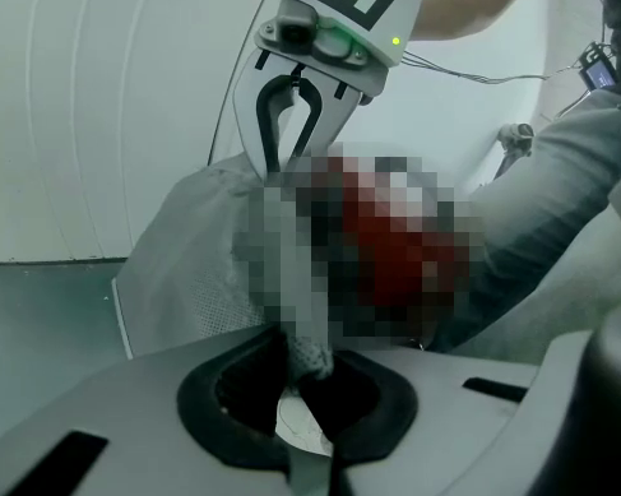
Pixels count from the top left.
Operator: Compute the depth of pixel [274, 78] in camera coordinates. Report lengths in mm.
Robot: I'd estimate 111 mm.
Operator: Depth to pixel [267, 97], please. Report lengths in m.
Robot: Pixel [267, 97] sits about 0.123 m away.
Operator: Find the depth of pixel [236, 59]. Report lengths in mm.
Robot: That's 206 mm.
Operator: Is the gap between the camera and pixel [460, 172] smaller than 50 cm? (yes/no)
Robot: No.
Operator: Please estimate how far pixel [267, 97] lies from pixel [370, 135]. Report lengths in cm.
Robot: Close to 47.9 cm.
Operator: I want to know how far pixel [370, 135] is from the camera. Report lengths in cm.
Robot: It's about 50.0 cm away.
